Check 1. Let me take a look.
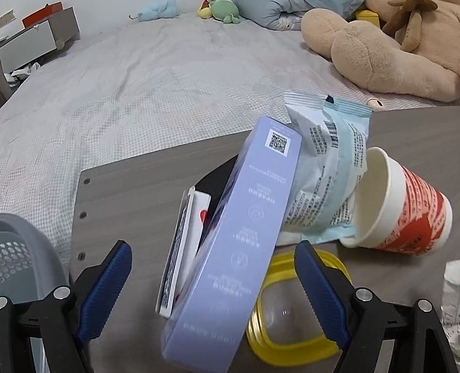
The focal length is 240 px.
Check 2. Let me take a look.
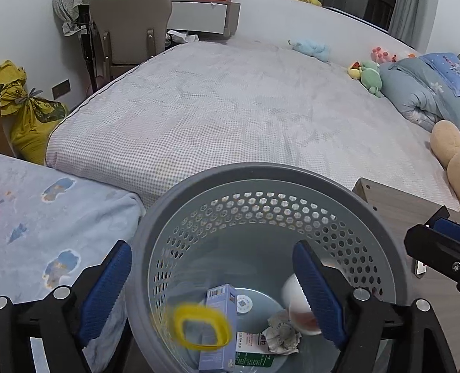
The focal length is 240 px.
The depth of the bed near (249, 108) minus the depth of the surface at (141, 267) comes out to 18.3 inches.
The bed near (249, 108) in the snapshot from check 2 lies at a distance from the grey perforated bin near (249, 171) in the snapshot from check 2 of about 15.8 inches.
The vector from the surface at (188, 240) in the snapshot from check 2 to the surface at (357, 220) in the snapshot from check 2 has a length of 7.8 inches.
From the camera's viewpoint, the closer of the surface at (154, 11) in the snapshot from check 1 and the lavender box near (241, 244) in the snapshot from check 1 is the lavender box near (241, 244) in the snapshot from check 1.
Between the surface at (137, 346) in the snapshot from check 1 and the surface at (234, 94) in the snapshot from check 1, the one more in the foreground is the surface at (137, 346) in the snapshot from check 1.
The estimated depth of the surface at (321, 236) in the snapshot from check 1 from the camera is 6.4 inches.
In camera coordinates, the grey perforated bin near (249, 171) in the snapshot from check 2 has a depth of 10.6 inches.
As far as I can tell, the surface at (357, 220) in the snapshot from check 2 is 9.8 inches from the camera.
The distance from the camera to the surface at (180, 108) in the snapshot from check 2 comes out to 22.5 inches.
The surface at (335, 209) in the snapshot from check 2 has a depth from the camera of 10.6 inches.
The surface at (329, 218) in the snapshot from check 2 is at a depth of 10.9 inches.
